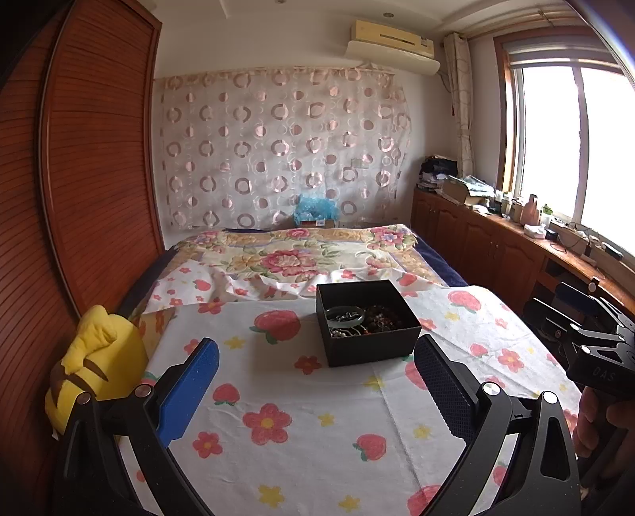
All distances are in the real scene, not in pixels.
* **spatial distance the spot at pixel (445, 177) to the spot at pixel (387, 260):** 50.1 inches
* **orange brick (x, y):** Orange brick not found
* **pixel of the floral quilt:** (294, 258)
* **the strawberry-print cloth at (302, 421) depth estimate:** 9.4 inches
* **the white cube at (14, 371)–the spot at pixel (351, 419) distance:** No white cube in view
